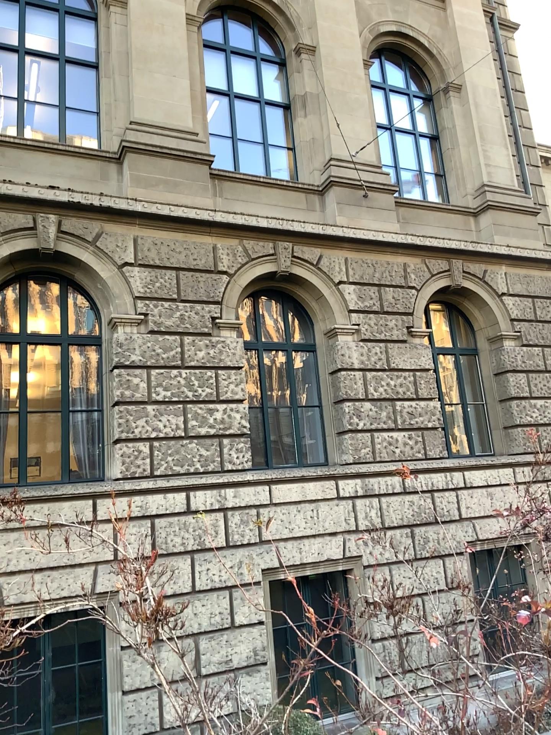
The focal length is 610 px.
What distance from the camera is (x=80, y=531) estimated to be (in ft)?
6.36

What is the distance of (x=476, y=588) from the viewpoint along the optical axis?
2605mm

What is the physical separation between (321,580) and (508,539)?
904mm

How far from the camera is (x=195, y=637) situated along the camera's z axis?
1.98m

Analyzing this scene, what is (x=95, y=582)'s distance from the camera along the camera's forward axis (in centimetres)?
193

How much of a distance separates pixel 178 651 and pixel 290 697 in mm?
390

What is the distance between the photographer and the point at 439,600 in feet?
8.38

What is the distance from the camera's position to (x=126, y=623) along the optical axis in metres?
1.65

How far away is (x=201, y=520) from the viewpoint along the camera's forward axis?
2.08 metres

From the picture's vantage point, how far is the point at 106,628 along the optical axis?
1898 mm

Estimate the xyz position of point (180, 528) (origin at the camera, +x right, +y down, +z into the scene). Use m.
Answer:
(-0.31, 0.56, 2.03)

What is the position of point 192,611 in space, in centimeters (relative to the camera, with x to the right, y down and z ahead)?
(-27, 82, 199)

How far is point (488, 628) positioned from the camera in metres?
2.40

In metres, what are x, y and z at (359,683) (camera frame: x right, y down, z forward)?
(0.26, 1.00, 1.88)
